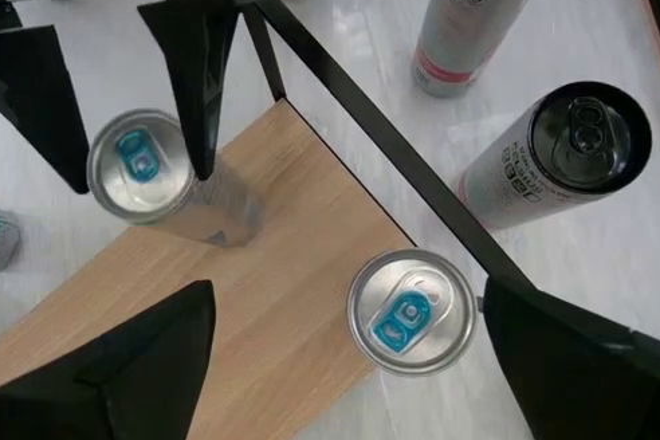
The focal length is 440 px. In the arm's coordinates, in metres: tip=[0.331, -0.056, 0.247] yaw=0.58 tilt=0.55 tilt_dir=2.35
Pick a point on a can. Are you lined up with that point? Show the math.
Can: at (411, 298)
Spot straight below the gripper: (353, 309)
Gap right in the image ≈ 0.023 m
Gap up in the image ≈ 0.004 m
Image right, in the arm's axes = (cos(yaw), sin(yaw)) = (cos(0.58), sin(0.58)) = (0.836, 0.548)
Image up, in the arm's axes = (-sin(yaw), cos(yaw)) = (-0.548, 0.836)
Move = gap right × image right + gap up × image up = 0.023 × (0.836, 0.548) + 0.004 × (-0.548, 0.836) = (0.017, 0.016) m
New position = tip + move = (0.331, -0.056) + (0.017, 0.016) = (0.348, -0.040) m
Length of the move = √(0.017² + 0.016²) = 0.023 m
Lined up (within 0.02 m)? 0.023 ≥ 0.02, so no
